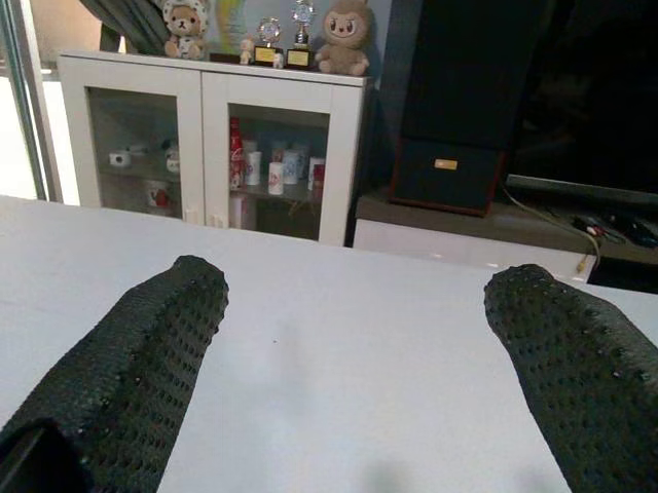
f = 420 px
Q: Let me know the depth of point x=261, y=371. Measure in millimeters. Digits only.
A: 266
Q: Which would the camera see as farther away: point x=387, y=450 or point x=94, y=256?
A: point x=94, y=256
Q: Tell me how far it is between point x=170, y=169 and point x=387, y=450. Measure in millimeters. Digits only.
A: 968
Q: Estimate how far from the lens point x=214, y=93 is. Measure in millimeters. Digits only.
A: 904
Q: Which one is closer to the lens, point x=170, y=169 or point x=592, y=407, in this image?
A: point x=592, y=407
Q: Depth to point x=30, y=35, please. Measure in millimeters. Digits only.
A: 1282
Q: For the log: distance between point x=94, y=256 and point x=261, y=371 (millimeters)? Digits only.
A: 227
